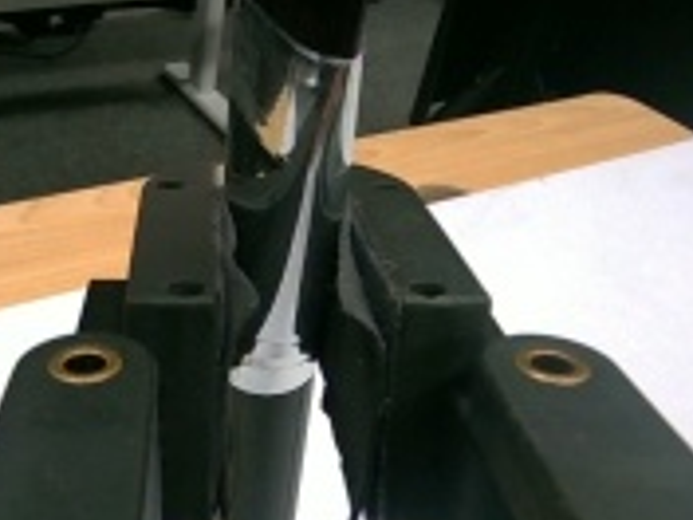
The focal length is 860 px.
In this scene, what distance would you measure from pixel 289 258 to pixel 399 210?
1.5 cm

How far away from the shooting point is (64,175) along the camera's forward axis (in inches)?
62.78

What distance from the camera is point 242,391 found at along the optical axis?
0.10 m

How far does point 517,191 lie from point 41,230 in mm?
263

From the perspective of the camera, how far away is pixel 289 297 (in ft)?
0.31

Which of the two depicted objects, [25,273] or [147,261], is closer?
[147,261]

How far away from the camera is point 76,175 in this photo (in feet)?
5.26

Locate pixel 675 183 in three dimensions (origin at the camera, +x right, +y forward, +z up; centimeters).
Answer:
(19.2, 54.3, 4.5)

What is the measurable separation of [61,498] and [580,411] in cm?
4.2

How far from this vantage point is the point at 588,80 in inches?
53.35

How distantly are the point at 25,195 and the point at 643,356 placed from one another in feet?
4.38

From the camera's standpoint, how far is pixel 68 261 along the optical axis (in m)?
0.39

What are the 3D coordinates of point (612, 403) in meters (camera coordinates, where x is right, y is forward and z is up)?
(0.021, 0.074, -0.012)

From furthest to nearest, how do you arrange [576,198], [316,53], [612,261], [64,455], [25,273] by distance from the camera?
[576,198]
[612,261]
[25,273]
[316,53]
[64,455]

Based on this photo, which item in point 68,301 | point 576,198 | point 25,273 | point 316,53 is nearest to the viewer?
point 316,53

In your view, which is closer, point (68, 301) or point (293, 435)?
point (293, 435)

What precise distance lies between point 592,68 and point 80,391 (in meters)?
1.36

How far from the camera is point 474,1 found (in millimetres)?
1449

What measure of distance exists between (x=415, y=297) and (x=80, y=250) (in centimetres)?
34.5

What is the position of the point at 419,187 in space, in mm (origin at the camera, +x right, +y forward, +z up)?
(40, 510, 42)

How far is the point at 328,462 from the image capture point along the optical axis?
0.30 m

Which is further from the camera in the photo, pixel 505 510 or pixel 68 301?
pixel 68 301

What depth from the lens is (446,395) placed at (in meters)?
0.09
